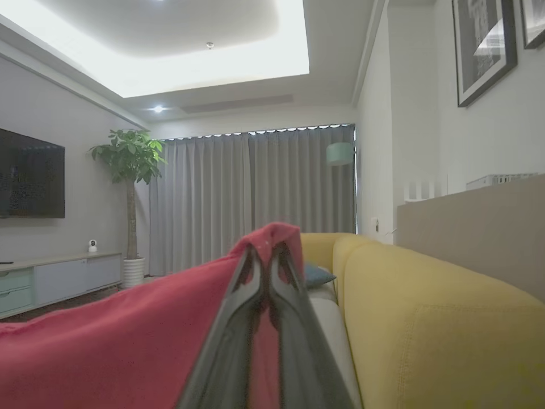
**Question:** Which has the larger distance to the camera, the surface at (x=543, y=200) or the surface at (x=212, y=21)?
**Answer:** The surface at (x=212, y=21)

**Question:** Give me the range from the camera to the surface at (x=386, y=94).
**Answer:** 6.3 feet

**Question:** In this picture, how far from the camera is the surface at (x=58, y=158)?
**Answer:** 8.6 feet

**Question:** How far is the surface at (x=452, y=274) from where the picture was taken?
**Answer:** 2.1 feet

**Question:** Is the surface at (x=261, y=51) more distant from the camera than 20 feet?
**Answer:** No

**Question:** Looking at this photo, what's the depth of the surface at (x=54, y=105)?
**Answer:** 8.9 feet

